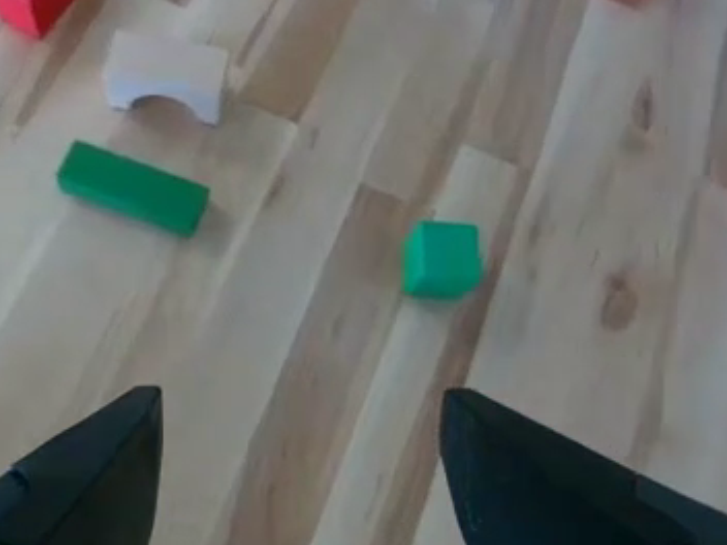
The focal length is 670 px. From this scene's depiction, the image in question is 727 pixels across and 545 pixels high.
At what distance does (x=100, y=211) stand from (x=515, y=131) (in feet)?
0.79

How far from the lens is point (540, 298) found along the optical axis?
37.7 cm

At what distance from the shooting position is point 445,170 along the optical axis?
0.39 meters

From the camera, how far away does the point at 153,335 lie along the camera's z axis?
32.0cm

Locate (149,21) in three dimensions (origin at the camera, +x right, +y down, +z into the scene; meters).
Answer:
(-0.126, -0.147, 0.384)

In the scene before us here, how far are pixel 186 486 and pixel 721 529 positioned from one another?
26.8cm

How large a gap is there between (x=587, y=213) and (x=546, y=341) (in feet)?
0.27

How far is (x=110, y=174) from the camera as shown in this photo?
33.0cm

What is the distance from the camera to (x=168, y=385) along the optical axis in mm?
313

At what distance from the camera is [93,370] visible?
0.31 meters

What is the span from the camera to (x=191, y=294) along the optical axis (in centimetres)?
33.2

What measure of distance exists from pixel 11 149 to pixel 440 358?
25.2cm

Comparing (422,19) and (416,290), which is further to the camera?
(422,19)

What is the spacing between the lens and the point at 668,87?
0.45m

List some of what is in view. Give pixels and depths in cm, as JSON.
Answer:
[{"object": "green cube", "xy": [443, 257], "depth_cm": 33.9}, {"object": "green bar", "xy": [129, 188], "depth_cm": 33.0}]

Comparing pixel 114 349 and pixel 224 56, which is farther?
pixel 224 56

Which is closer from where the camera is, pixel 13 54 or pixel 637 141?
pixel 13 54

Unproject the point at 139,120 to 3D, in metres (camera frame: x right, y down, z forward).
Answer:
(-0.124, -0.084, 0.360)
